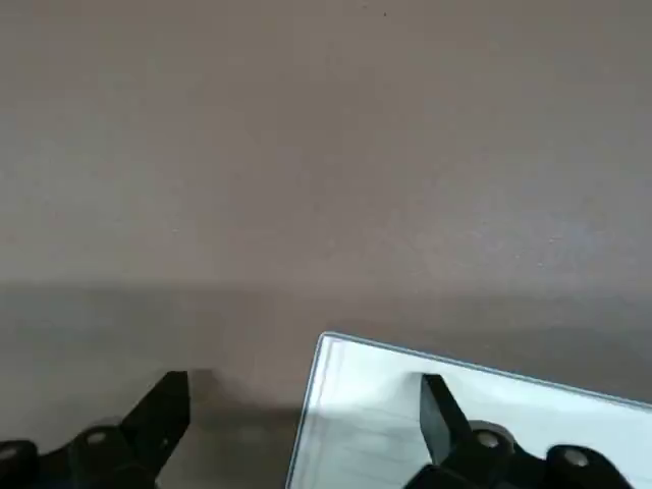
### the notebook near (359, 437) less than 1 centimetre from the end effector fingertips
nope

